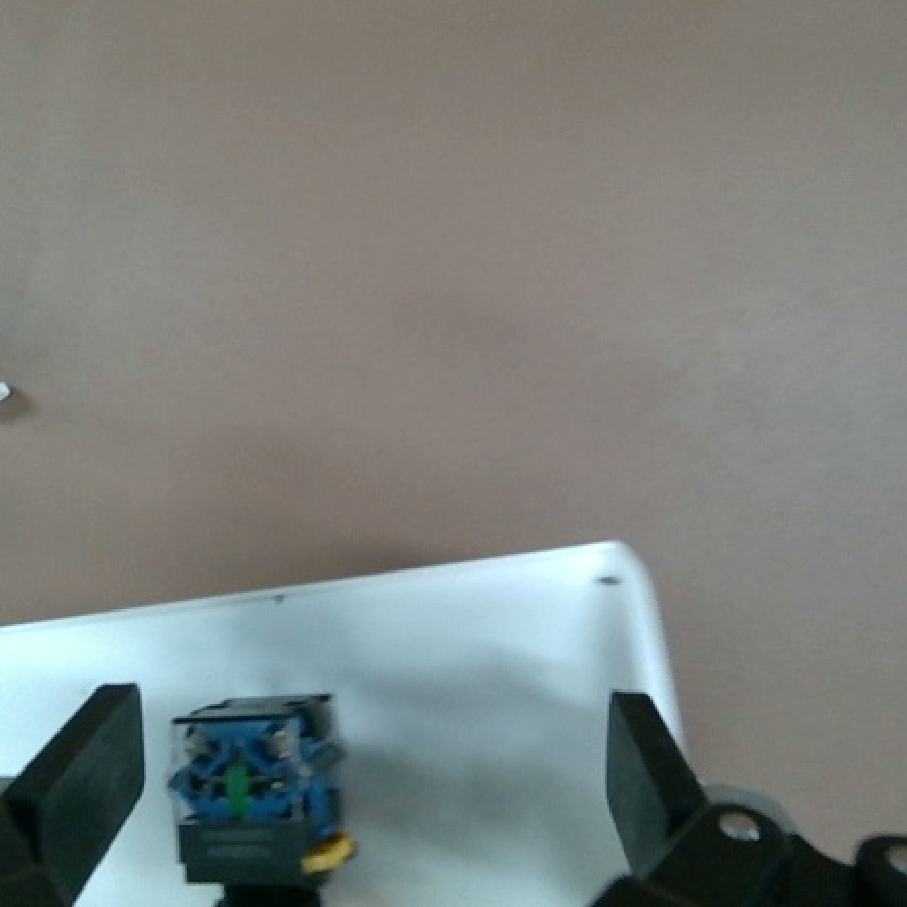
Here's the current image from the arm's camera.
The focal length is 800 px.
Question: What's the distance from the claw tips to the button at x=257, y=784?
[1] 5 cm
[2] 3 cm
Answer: 1

